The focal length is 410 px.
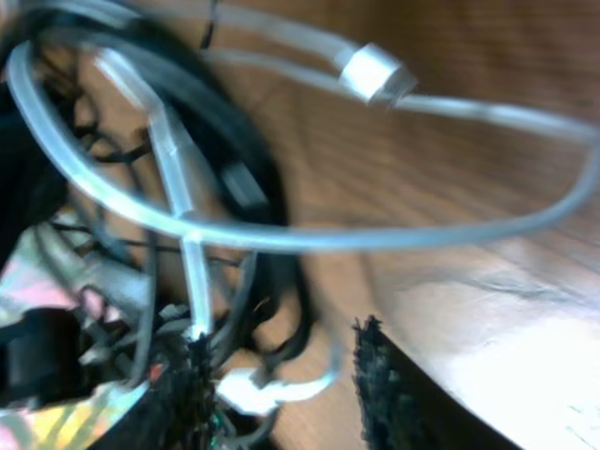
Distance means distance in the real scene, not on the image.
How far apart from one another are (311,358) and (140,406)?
21.0cm

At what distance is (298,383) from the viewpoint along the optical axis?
11.33 inches

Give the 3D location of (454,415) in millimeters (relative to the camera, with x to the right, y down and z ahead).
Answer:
(24, 30, 66)

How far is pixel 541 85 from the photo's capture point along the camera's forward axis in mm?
168

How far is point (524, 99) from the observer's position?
0.173 m

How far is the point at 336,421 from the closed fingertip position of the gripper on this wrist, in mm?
190

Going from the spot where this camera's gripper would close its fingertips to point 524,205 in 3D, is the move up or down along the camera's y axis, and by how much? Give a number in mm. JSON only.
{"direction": "up", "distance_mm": 42}

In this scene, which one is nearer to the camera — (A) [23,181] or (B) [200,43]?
(A) [23,181]

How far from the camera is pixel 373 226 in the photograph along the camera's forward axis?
0.769 ft

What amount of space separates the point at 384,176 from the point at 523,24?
0.298 ft

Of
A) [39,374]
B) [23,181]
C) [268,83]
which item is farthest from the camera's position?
[39,374]

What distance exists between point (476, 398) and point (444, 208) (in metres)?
0.089

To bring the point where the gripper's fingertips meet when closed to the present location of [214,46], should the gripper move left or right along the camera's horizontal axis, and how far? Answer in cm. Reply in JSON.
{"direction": "left", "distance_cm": 7.1}

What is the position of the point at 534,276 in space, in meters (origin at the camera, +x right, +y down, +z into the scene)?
(0.096, 0.021, 0.173)

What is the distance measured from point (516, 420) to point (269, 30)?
283mm

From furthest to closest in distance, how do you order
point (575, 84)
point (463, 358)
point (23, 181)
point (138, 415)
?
point (463, 358), point (575, 84), point (23, 181), point (138, 415)

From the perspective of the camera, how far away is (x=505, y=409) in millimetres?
183

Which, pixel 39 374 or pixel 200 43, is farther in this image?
pixel 200 43

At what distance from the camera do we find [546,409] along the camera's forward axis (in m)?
0.171

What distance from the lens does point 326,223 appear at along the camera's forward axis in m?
0.261

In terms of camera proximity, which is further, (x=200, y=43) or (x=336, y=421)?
(x=200, y=43)

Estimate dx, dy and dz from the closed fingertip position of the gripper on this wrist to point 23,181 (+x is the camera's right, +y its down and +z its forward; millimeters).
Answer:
(-82, -48, 29)

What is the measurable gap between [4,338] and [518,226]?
0.400m

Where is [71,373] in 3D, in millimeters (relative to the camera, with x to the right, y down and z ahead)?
(-210, 136, 357)

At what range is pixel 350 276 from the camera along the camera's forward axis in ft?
0.812

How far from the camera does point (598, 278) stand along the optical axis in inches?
6.17

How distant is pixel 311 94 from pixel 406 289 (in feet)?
0.455
